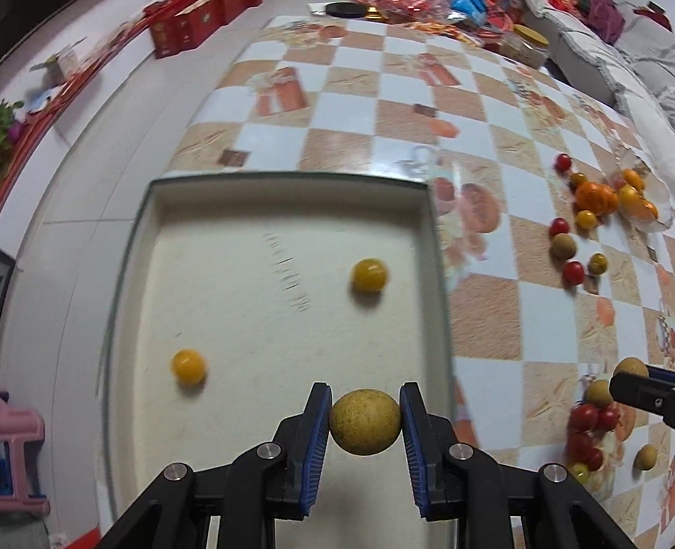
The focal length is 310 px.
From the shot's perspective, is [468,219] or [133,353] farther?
[468,219]

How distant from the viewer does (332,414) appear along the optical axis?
10.7 cm

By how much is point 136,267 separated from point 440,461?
21.6 centimetres

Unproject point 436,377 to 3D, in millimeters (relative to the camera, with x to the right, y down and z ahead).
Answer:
(60, 62, 174)

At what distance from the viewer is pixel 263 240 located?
0.219 meters

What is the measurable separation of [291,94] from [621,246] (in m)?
0.411

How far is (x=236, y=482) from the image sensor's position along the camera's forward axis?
6.1 centimetres

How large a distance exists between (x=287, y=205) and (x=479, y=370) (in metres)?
0.185

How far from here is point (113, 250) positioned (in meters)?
0.845

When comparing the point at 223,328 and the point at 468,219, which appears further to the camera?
the point at 468,219

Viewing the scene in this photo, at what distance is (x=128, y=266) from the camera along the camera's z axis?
0.586 ft

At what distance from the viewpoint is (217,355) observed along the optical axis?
0.610ft

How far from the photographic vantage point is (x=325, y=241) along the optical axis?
222 millimetres

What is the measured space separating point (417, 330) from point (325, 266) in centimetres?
7.6

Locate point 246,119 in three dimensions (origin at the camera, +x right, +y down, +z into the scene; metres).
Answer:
(-0.093, -0.156, 0.277)

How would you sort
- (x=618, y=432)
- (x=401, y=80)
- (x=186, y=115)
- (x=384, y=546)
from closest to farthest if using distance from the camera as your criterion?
1. (x=384, y=546)
2. (x=618, y=432)
3. (x=401, y=80)
4. (x=186, y=115)

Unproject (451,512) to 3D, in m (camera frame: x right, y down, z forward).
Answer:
(0.028, 0.059, 0.057)

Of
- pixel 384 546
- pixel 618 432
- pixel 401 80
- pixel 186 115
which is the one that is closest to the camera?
pixel 384 546

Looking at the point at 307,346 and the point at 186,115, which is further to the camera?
the point at 186,115

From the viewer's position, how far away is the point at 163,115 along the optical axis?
111.3cm

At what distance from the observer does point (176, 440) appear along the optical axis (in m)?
0.162

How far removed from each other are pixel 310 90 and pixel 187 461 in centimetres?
35.9

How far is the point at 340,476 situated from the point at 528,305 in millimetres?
191
